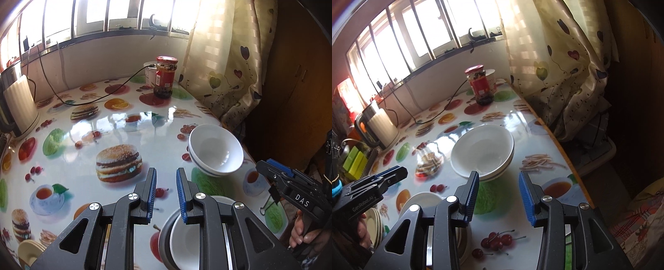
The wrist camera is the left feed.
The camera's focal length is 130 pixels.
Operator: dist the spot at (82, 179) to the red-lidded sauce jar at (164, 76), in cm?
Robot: 34.6 centimetres
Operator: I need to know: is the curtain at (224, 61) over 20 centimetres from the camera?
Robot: Yes
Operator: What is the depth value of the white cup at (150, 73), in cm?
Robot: 40.7 centimetres
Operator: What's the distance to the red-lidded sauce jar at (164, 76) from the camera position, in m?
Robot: 0.354 metres
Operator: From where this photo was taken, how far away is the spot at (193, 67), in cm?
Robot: 47.6 centimetres
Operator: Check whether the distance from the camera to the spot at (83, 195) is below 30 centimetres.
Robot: Yes
